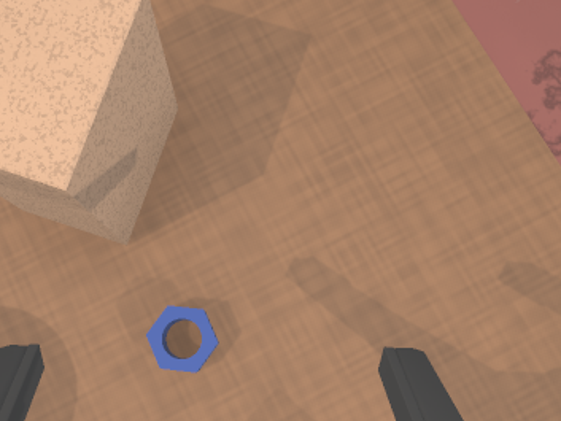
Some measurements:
For this image, determine the depth of the point at <560, 164>.
Options: 25.4cm | 5.7cm | 53.6cm | 12.0cm
25.4cm
Is the box at <54, 92> more than 30cm from where the picture was taken?
Options: No | Yes
No
Give me the depth of the nut at <161, 339>.
Options: 78.4cm | 40.1cm | 20.5cm | 10.5cm
20.5cm
How far apart, point to point, are the box at <54, 92> and the point at <80, 380>?
Options: 26.3cm | 120.3cm | 56.3cm | 12.3cm
12.3cm
